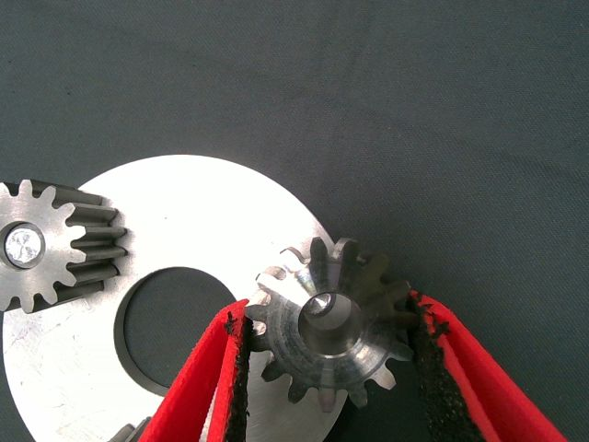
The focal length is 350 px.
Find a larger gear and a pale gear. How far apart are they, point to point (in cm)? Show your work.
Larger gear: pixel (331, 333), depth ≈ 8.9 cm
Pale gear: pixel (51, 247), depth ≈ 11.2 cm
Difference in the image plane ≈ 9.0 cm
Depth difference = 11.2 − 8.9 = 2.3 cm
Distance = √(difference in the image plane² + depth difference²) = √(9.0² + 2.3²) = 9.3 cm
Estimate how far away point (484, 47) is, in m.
0.153
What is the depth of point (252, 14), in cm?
15.5
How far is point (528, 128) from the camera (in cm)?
15.1
